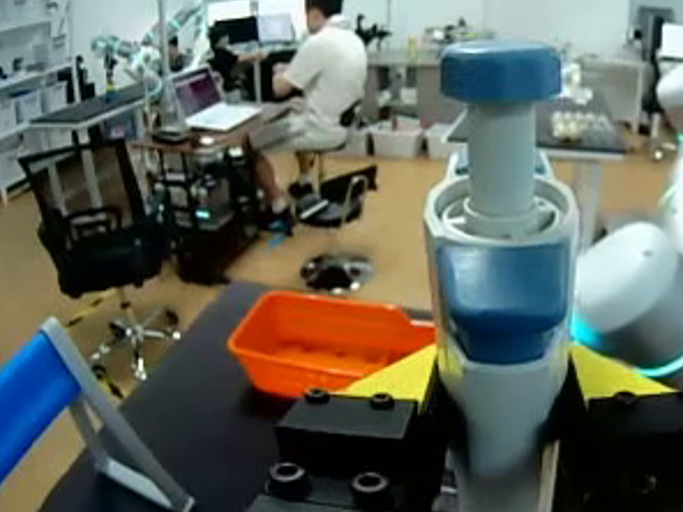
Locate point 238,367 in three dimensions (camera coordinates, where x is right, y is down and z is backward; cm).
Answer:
(-17.5, 18.4, -78.5)

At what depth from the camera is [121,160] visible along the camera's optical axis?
1.512 metres

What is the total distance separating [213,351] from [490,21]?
4.831m

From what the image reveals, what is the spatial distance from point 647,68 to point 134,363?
186.82 inches

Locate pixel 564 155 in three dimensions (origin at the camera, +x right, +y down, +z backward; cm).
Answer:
(80.2, -35.8, -161.8)

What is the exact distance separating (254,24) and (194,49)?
9.464ft

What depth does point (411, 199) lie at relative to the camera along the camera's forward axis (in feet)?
10.526

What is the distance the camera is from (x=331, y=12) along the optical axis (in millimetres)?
2542

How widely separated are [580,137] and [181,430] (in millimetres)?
1664

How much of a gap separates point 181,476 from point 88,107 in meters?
3.203

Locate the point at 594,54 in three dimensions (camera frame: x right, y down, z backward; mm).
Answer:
(2547, -2079, -4250)

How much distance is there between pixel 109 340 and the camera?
2102 mm

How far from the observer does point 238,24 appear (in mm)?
5539

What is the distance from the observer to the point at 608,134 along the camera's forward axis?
164.3cm

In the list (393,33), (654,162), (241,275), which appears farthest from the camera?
(393,33)

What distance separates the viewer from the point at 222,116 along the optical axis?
2.344m

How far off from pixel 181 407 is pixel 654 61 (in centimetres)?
496.6

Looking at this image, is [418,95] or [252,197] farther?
[418,95]

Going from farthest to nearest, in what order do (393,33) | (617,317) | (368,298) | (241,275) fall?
(393,33) → (241,275) → (368,298) → (617,317)

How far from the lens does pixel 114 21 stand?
4.755 metres

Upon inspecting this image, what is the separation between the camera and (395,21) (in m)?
4.853

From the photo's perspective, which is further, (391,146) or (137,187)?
(391,146)

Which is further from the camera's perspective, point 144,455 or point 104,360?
point 104,360
